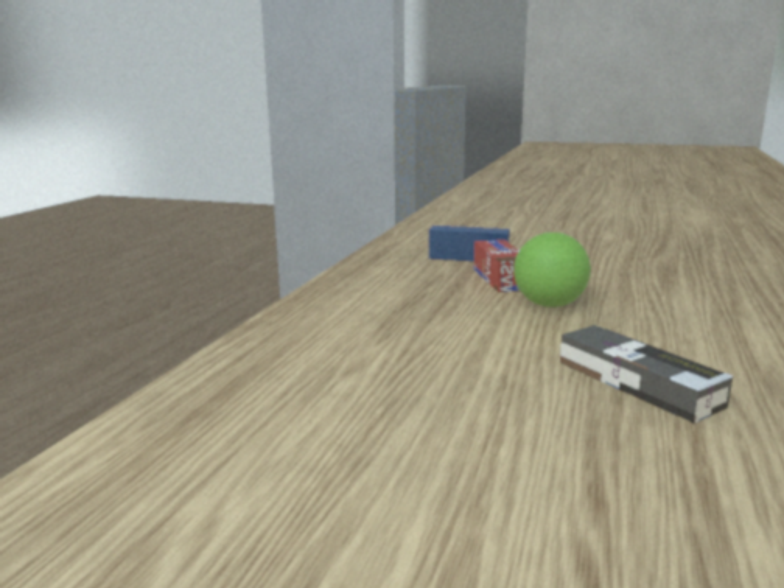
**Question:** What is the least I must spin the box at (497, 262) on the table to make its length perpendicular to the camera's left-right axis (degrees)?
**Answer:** 10

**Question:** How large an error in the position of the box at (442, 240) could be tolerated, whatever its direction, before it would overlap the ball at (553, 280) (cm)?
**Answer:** 9.2

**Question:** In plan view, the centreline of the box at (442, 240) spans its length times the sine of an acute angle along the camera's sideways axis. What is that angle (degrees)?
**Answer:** 74

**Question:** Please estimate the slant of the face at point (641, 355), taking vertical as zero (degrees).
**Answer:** 89

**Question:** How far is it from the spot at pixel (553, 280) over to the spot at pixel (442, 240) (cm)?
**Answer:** 17.7

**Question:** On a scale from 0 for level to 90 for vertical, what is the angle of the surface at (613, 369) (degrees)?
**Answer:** 90

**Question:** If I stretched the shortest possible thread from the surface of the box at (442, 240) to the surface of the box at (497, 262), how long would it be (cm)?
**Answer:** 1.7

